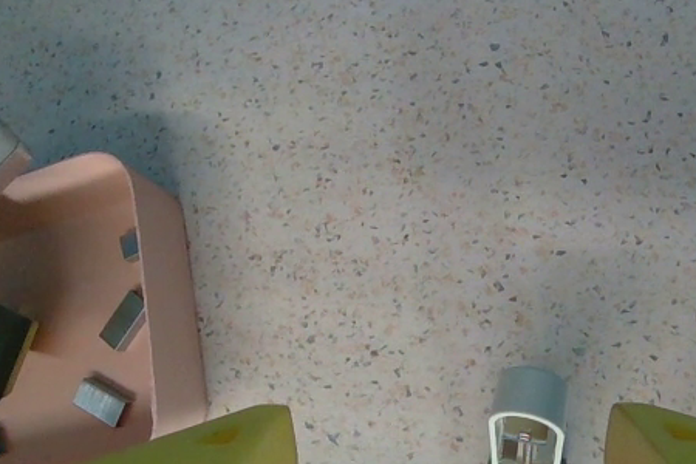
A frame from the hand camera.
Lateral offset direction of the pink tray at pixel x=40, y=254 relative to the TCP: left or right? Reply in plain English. Left, as far as I can tell.
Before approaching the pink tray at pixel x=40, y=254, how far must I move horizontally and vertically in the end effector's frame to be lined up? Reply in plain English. It's 0.197 meters left and 0.077 meters down in the gripper's frame.
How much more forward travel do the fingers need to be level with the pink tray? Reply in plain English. 0.185 meters ahead.
